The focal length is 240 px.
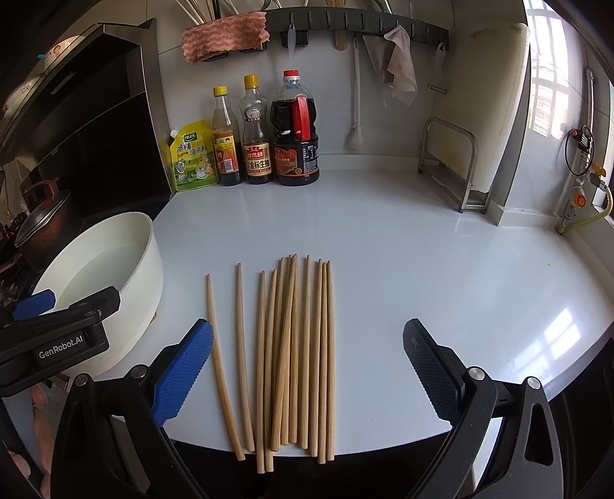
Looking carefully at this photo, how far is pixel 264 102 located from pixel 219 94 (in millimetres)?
105

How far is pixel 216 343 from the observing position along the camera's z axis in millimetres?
232

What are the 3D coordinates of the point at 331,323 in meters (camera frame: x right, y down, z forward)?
(0.024, 0.065, 0.245)

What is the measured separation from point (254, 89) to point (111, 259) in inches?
17.13

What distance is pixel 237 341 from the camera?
236 mm

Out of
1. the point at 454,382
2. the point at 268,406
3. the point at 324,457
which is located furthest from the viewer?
the point at 268,406

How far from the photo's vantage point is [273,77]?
0.42 metres

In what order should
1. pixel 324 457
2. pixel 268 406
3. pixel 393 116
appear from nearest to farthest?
1. pixel 324 457
2. pixel 268 406
3. pixel 393 116

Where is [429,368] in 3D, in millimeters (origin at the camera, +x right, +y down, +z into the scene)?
(48, 42, 79)

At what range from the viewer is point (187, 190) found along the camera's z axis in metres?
0.54

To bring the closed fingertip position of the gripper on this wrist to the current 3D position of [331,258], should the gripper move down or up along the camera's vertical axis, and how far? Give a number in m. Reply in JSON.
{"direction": "up", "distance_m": 0.041}

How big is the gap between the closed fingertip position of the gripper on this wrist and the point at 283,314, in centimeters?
13.0

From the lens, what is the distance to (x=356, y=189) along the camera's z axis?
482 millimetres

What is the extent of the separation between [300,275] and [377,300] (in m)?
0.10

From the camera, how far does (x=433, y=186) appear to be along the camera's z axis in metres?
0.50

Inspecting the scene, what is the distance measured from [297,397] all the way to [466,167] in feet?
1.59

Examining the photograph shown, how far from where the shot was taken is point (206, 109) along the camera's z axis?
455 millimetres

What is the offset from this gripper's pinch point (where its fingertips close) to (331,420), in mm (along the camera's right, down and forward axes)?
(19, 100, 41)

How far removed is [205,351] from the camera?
10.0cm

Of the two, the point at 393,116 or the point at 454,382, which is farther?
the point at 393,116

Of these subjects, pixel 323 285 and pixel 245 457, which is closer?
pixel 245 457

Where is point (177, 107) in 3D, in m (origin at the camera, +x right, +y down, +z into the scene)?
(-0.333, -0.394, 0.437)

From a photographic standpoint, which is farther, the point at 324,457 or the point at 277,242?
the point at 277,242

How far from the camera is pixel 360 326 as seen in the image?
9.65 inches

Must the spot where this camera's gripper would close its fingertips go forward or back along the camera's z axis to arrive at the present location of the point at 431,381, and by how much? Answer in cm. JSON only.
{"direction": "back", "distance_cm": 5.5}

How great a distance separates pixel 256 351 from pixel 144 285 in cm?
14.8

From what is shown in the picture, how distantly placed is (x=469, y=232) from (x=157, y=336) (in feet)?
1.71
